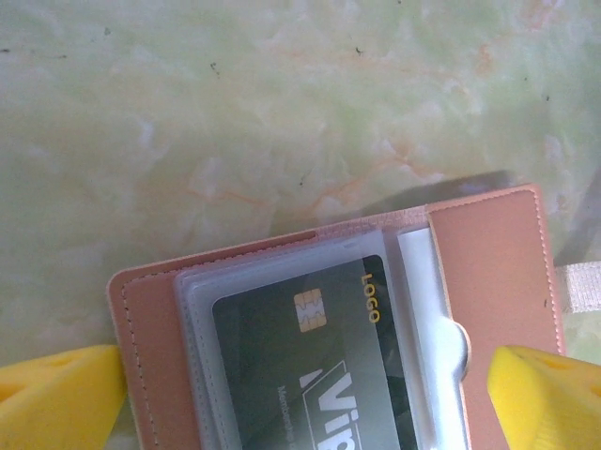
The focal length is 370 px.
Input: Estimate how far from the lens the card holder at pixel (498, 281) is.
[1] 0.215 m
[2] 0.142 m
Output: 2
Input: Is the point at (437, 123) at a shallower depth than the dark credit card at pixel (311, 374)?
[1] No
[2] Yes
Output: 1
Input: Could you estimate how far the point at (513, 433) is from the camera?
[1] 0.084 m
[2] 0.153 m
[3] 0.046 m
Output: 1
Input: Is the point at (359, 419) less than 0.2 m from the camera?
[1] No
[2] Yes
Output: 2
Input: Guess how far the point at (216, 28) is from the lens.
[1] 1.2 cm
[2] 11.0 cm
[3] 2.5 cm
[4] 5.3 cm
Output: 2
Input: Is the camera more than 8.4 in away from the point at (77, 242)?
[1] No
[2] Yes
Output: 1
